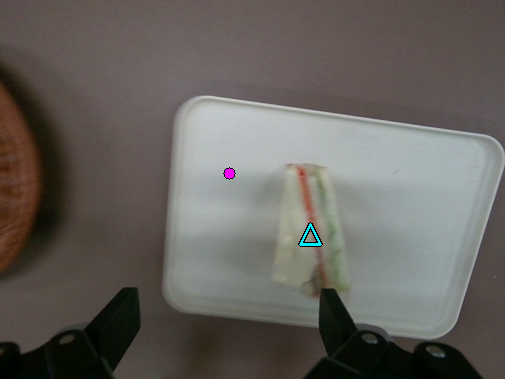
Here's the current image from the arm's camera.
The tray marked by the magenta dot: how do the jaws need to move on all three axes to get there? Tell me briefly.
1.7 cm left, 4.3 cm up and 20.7 cm forward, gripper frame.

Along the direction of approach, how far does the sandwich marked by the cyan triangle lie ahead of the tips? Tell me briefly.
Roughly 20.7 cm.

